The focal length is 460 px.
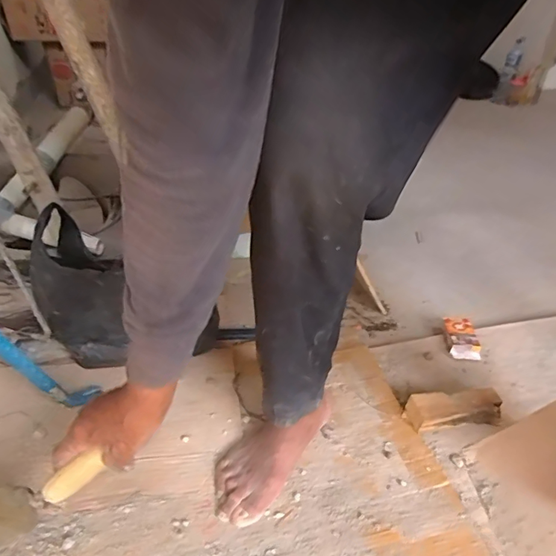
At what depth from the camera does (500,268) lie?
1161 millimetres

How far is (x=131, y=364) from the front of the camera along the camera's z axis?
1.318ft

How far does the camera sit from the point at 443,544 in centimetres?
50.6

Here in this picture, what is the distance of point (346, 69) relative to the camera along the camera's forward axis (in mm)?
337

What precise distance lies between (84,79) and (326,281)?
2.016 feet

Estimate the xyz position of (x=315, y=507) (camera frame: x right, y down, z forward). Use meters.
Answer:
(0.049, 0.298, 0.549)

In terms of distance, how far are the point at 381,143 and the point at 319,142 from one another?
2.33 inches

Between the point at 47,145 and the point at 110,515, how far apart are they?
862mm

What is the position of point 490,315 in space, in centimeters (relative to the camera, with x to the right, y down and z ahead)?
(45.4, 8.6, 94.9)

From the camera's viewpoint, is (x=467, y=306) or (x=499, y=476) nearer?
(x=499, y=476)

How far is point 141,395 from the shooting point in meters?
0.422

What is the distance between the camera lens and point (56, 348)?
2.687ft

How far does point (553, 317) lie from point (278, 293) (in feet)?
2.465

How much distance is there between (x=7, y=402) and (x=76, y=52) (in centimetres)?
55.7

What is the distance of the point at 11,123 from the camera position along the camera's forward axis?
2.606 ft

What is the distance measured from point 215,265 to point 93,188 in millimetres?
865

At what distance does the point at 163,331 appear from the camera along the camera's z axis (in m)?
0.385

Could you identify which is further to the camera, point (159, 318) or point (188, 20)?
point (159, 318)

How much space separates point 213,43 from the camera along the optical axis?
244mm

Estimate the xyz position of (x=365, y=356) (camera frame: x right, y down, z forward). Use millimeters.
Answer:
(160, 148, 812)

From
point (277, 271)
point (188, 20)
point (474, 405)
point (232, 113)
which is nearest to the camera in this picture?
point (188, 20)

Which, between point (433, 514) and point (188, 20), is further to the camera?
point (433, 514)

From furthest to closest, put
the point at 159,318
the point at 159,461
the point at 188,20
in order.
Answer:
the point at 159,461
the point at 159,318
the point at 188,20
